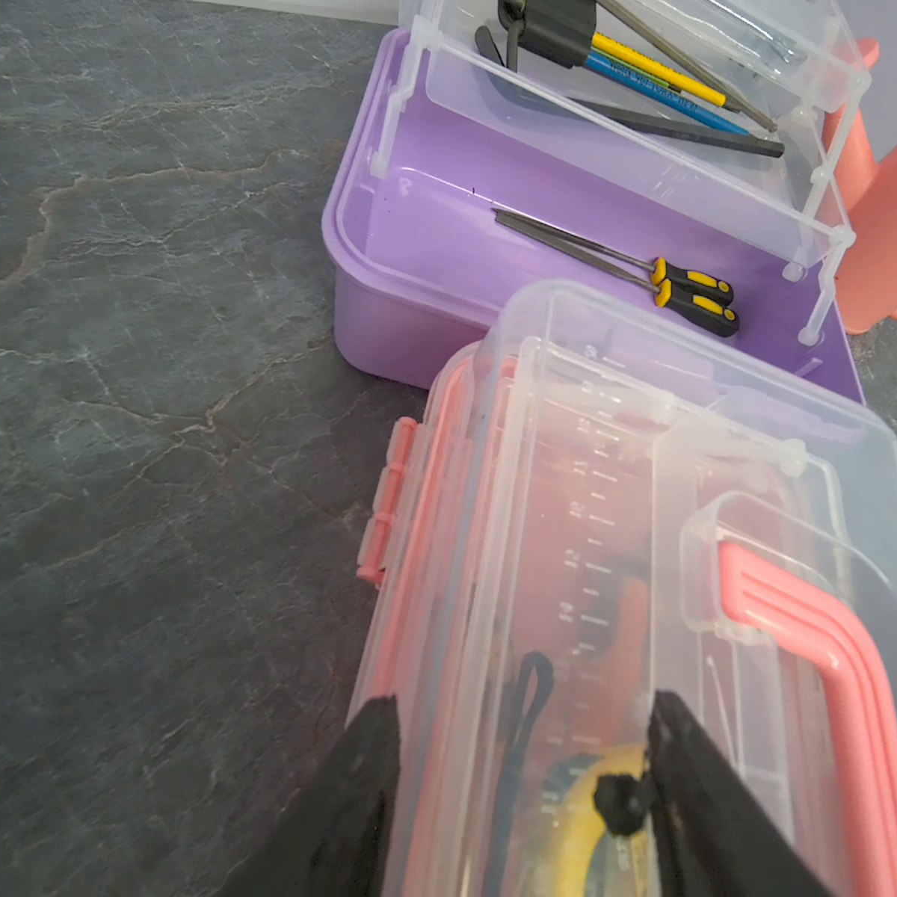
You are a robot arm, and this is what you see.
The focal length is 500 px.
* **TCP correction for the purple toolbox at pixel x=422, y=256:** Left by 48 millimetres, then up by 48 millimetres.
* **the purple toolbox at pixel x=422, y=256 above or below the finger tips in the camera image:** Above.
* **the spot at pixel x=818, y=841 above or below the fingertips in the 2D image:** Below.
